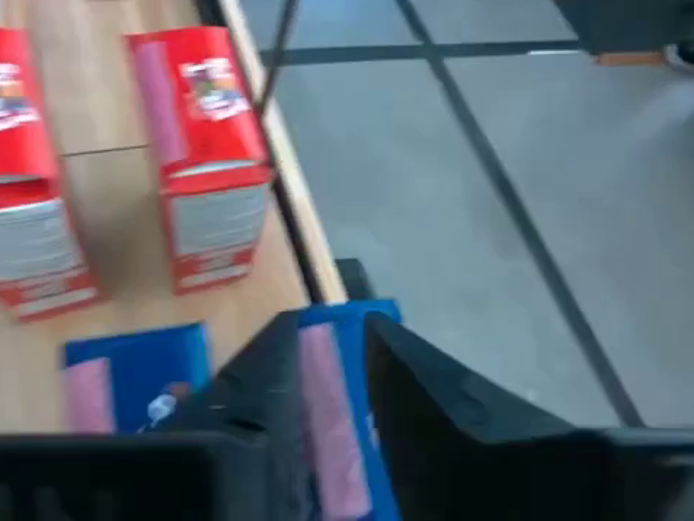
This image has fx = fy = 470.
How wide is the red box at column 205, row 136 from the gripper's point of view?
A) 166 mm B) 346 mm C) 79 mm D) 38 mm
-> D)
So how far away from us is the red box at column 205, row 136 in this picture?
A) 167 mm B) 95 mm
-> A)
